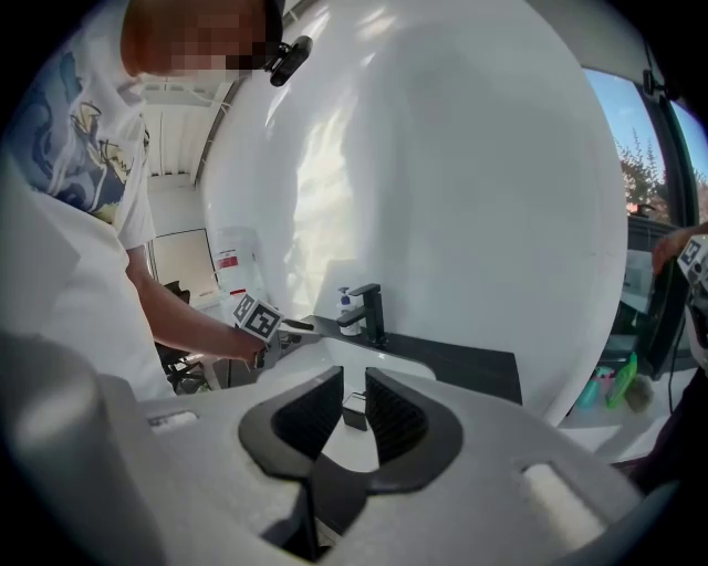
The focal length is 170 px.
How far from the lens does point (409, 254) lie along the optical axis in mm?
450

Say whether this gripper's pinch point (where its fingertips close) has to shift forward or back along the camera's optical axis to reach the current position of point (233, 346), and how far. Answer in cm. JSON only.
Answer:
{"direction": "forward", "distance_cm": 16.5}

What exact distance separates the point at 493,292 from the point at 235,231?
1.305 meters

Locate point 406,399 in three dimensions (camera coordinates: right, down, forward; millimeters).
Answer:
(23, 53, 66)

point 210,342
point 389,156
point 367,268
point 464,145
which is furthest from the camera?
point 367,268

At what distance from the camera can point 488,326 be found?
0.362 meters

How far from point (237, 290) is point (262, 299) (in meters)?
0.179

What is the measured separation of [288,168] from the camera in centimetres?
65.0

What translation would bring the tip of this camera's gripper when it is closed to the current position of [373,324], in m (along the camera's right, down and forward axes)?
(0.062, 0.073, 0.393)

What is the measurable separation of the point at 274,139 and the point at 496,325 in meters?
1.194

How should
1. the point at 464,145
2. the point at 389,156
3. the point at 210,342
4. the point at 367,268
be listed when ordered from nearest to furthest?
1. the point at 210,342
2. the point at 464,145
3. the point at 389,156
4. the point at 367,268

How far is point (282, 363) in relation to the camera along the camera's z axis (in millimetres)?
480

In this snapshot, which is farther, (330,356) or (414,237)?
(330,356)

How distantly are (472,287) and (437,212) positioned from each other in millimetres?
209

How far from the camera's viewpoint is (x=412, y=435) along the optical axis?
2.29 inches

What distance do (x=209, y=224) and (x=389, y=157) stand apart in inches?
109.77

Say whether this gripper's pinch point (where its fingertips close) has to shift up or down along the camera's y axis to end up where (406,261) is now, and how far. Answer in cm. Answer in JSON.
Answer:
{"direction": "up", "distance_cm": 11.5}

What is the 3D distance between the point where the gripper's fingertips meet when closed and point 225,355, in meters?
0.304

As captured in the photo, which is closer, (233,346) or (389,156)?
(233,346)

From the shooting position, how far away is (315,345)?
22.85 inches

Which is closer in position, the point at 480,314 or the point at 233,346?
the point at 233,346

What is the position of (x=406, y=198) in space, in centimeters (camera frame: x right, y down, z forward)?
(13.8, -22.8, 41.2)

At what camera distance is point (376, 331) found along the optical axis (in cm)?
50.4

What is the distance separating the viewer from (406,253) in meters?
0.455

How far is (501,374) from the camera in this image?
281 mm

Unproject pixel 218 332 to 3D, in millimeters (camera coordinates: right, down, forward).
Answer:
(-261, 94, 261)

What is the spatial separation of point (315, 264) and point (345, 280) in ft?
0.549
